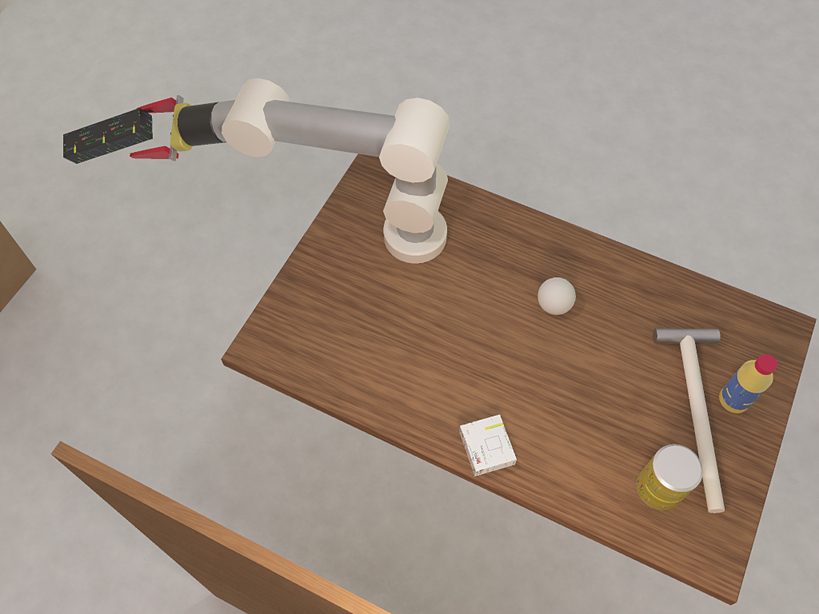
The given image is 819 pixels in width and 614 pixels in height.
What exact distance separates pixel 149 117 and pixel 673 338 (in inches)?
40.70

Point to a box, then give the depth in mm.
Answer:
[108,136], 1514 mm

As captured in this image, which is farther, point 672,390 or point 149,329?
point 149,329

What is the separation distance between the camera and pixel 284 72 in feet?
9.34

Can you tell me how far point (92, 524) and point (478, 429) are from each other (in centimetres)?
123.7

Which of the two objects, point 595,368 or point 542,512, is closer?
point 542,512

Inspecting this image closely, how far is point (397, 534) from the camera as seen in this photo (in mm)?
2073

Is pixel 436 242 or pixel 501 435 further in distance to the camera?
pixel 436 242

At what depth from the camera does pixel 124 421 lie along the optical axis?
221.7 cm

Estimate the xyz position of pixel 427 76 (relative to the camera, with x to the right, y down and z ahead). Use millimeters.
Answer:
(63, -803, 2840)

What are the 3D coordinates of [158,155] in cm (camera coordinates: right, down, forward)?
(-45.4, -27.5, 147.9)

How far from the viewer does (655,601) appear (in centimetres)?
199.7

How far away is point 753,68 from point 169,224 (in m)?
2.07

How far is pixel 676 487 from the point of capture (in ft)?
3.96

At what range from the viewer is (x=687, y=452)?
4.051ft

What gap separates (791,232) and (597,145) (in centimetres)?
66.1

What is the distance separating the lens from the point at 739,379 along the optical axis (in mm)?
1313

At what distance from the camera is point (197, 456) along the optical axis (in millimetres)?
2170

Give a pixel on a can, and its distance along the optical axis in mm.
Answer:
(669, 476), 1216 mm
